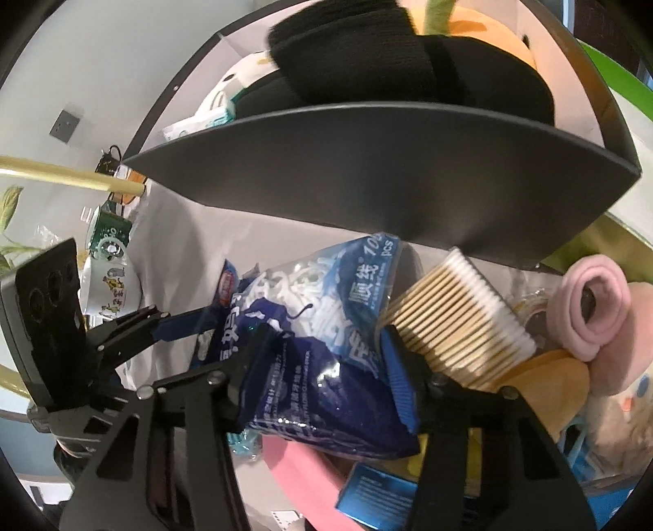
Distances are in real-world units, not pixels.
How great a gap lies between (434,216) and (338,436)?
10.1cm

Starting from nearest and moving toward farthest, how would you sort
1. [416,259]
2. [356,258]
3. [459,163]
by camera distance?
[459,163] → [356,258] → [416,259]

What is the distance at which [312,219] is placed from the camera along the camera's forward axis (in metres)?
0.179

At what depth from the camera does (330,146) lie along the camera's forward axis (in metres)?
0.077

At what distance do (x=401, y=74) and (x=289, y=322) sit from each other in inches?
4.46

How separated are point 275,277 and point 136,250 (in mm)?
322

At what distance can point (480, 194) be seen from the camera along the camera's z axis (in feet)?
0.232

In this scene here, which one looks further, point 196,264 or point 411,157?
point 196,264

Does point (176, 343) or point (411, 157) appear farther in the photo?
point (176, 343)

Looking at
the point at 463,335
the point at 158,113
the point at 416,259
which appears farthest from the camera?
the point at 158,113

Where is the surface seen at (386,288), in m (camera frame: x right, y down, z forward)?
(0.027, 0.011, 0.118)

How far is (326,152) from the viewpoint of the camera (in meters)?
0.082

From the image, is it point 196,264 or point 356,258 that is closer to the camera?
point 356,258

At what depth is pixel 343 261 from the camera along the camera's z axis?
12.2cm

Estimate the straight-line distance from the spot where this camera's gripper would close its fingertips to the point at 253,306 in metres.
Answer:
0.047

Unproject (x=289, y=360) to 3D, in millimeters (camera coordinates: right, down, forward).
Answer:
(-18, 42, 104)

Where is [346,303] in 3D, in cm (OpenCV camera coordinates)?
(0.7, 1.7, 11.0)

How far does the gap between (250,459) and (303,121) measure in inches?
9.49

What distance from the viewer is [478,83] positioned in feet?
0.207

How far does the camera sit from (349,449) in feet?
0.267

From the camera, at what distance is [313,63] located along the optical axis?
62 millimetres

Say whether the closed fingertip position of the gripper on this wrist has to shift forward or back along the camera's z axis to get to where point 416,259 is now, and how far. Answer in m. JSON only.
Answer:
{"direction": "forward", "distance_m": 0.021}

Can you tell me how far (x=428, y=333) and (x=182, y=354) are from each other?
0.772 feet

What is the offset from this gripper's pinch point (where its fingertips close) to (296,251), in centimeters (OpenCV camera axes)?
(-2.6, -4.7, 6.0)

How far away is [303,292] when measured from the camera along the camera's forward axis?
12.3 cm

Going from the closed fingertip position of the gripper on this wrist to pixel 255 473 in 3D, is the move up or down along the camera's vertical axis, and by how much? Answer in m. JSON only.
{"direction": "down", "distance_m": 0.148}
